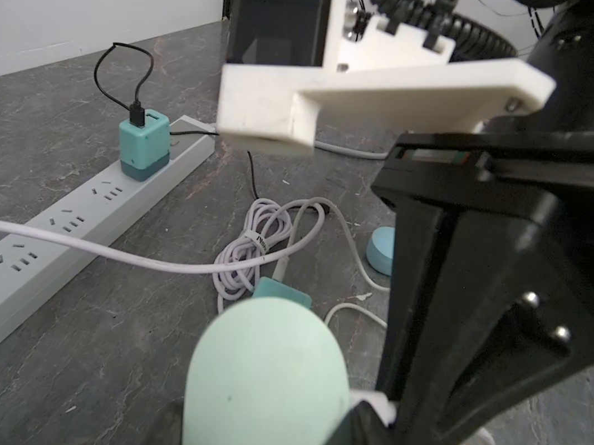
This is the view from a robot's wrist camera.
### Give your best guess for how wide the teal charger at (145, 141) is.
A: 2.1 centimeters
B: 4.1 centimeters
B

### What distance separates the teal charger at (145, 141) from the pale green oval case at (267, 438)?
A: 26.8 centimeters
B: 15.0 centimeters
A

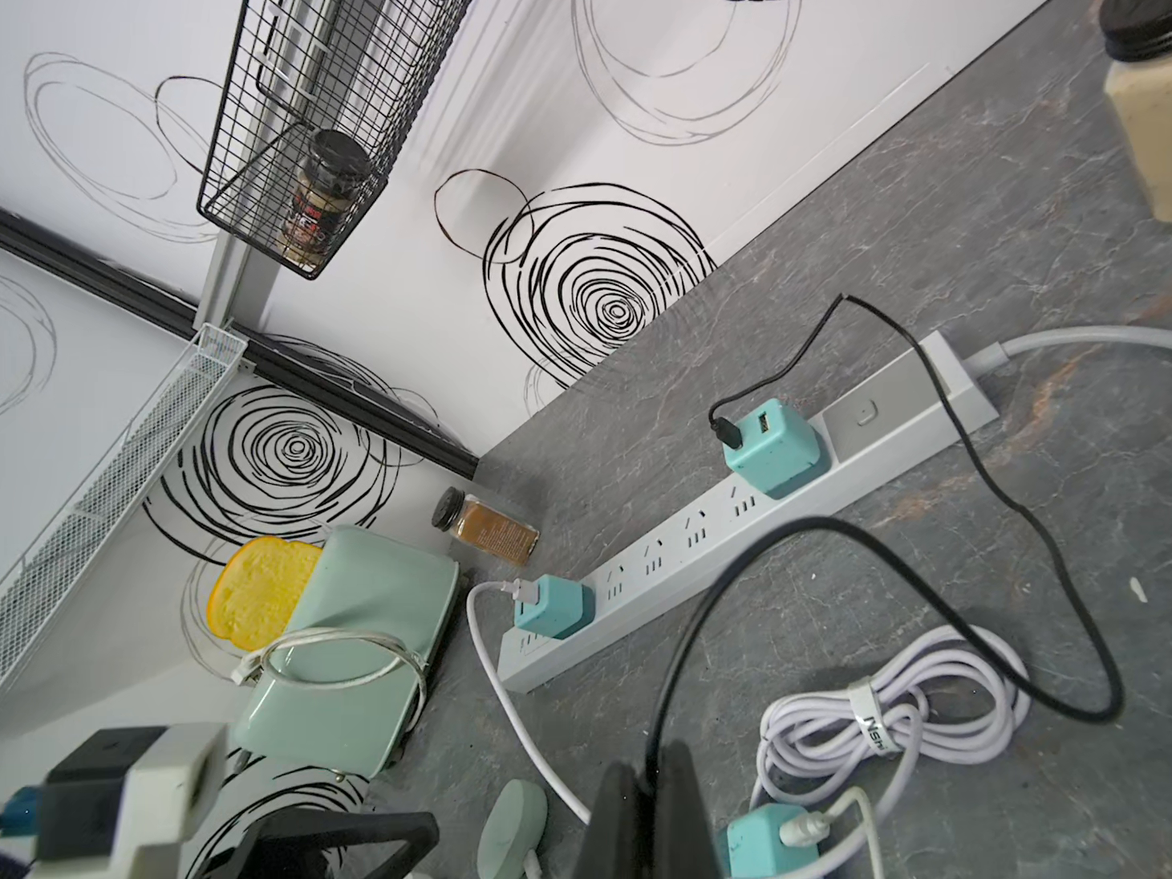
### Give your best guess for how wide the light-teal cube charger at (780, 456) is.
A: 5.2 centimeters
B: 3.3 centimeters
A

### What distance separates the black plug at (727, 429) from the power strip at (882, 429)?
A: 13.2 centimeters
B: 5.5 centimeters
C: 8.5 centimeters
C

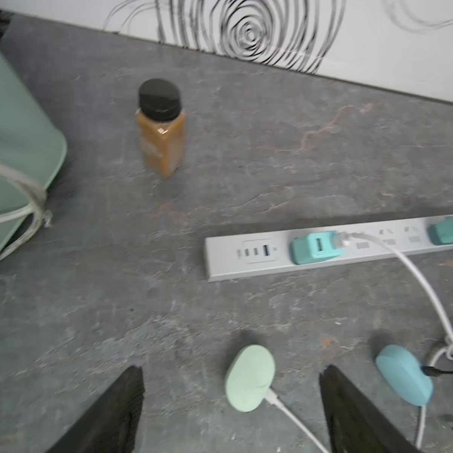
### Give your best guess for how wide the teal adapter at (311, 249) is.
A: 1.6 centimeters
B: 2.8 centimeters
B

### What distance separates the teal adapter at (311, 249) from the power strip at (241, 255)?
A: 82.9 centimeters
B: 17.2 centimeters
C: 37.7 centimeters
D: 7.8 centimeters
D

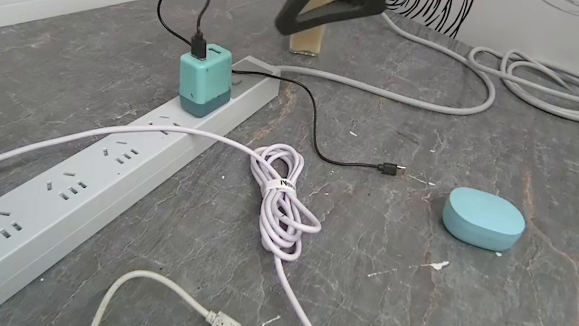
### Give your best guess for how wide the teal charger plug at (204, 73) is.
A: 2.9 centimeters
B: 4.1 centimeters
B

